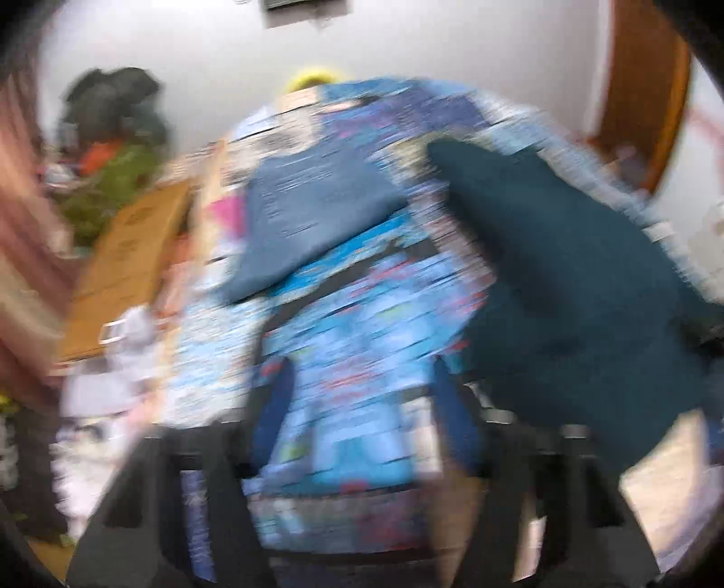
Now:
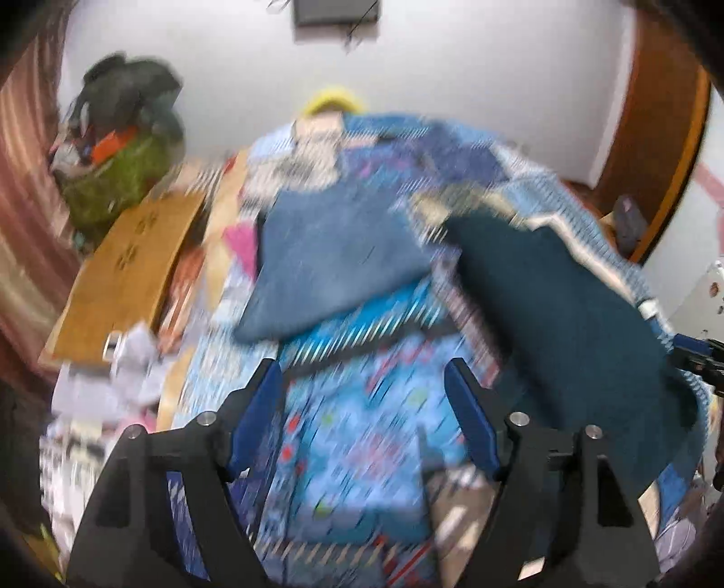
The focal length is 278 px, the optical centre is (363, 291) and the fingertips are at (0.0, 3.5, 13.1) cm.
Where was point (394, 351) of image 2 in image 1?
[373, 273]
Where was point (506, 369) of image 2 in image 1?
[496, 278]
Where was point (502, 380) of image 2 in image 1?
[492, 287]
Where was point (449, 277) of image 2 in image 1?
[430, 207]
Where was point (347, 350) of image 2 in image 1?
[326, 282]
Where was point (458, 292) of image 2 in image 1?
[439, 218]
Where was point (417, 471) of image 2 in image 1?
[397, 390]
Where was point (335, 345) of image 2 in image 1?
[315, 280]
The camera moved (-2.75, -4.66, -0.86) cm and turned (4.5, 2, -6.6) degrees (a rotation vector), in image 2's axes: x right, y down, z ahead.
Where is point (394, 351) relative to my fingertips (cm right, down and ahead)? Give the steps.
Match in image 1: (373, 273)
Lens distortion: small
With the camera's turn undone = (373, 273) rotated by (-4.5, -2, 6.6) degrees = (364, 296)
Disparity in y = 296 - 351 = -55 px
Pixels from centre = 296 - 291 = 5 px
Depth = (focal length * move down - pixels from centre * move ahead) / disparity = (278 * (-4.66) - 5 * (-0.86)) / (-55) = (-1295.48 - (-4.3)) / (-55) = -1291.18 / (-55) = 23.5 cm
Right of the camera = (x - centre x) * depth / focal length = (394 - 363) * 23.5 / 278 = 2.6 cm
Down from the camera = (y - centre y) * depth / focal length = (351 - 291) * 23.5 / 278 = 5.1 cm
From the fingertips = (right, down, depth) - fingertips = (2.6, 5.1, 23.5) - (0.0, 3.5, 13.1) = (2.6, 1.6, 10.4) cm
Would the fingertips close on that exact spot? no
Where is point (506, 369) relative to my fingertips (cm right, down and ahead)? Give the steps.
Match in image 1: (496, 278)
Lens distortion: too large to triangulate
Depth by eye: about 19.7 cm
Right of the camera: about 11.5 cm
Down from the camera: about 6.3 cm
From the fingertips = (right, down, depth) - fingertips = (11.5, 6.3, 19.7) - (0.0, 3.5, 13.1) = (11.5, 2.8, 6.6) cm
Would the fingertips close on that exact spot? no
